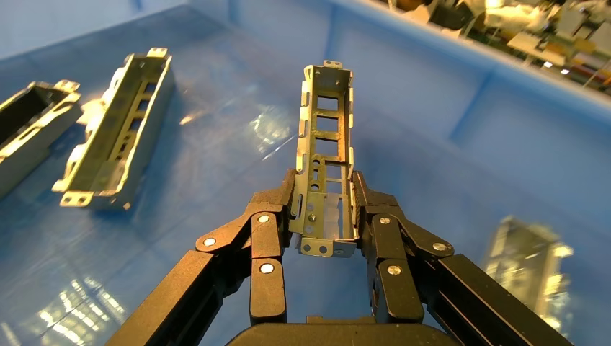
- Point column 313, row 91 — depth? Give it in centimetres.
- Approximately 19.5 cm.
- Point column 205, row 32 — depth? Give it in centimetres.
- Approximately 34.2 cm.
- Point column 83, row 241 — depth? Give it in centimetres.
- Approximately 18.2 cm.
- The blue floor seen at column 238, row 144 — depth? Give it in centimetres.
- Approximately 24.9 cm.
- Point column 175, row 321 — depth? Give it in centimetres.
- Approximately 7.5 cm.
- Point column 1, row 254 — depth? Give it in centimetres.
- Approximately 17.0 cm.
